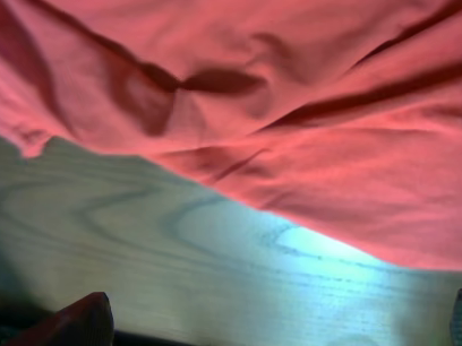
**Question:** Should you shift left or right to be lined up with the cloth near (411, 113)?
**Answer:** right

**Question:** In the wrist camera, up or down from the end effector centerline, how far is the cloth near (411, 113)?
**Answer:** up: 1.5cm

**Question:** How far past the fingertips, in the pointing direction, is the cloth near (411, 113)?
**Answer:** 16.7cm

